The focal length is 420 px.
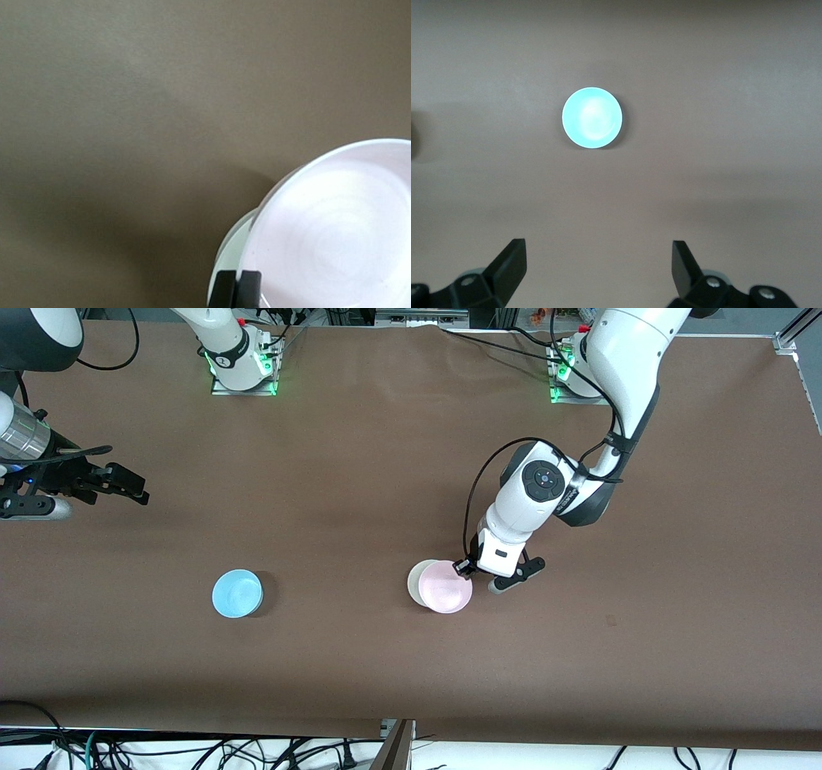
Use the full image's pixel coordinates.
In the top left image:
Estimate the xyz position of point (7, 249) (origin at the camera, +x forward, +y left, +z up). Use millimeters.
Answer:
(267, 116, -56)

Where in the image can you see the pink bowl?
[379,256]

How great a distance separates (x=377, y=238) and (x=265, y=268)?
0.057 m

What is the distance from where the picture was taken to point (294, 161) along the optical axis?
0.946 feet

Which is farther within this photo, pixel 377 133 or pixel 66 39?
pixel 377 133

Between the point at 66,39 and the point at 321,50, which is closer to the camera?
the point at 66,39

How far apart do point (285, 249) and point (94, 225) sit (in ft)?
0.426

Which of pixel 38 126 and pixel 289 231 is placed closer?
pixel 289 231

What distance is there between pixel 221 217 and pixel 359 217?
0.359ft

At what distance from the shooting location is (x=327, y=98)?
0.287 m

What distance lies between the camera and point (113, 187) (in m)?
0.273

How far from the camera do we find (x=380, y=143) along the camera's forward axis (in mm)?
156

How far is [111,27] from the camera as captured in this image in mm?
262

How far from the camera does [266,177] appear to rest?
28.7 cm

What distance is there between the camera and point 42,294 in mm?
273

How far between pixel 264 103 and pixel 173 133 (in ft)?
0.209

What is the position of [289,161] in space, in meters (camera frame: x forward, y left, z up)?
(0.288, -0.059, -0.006)

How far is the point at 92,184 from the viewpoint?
0.271 metres
